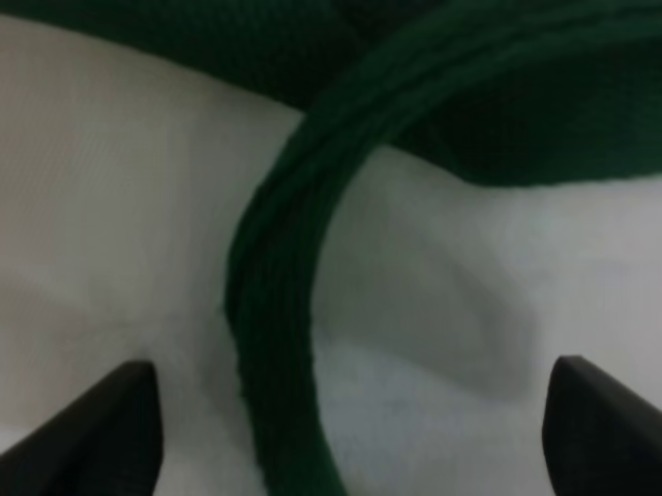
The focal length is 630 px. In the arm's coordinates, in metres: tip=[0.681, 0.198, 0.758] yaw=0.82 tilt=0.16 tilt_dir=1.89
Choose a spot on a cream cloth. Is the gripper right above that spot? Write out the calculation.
Cream cloth: pixel (125, 206)
Spot straight below the gripper: (347, 372)
Error right in the picture ≈ -0.044 m
Error up in the picture ≈ 0.037 m
Picture right, in the arm's axes = (cos(yaw), sin(yaw)) = (cos(0.82), sin(0.82)) = (0.682, 0.731)
Picture up, in the arm's axes = (-sin(yaw), cos(yaw)) = (-0.731, 0.682)
Move = error right × picture right + error up × picture up = -0.044 × (0.682, 0.731) + 0.037 × (-0.731, 0.682) = (-0.057, -0.007) m
New position = tip + move = (0.681, 0.198) + (-0.057, -0.007) = (0.624, 0.191) m
Length of the move = √((-0.057)² + (-0.007)²) = 0.057 m
Lined up (within 0.02 m)? 0.057 ≥ 0.02, so no
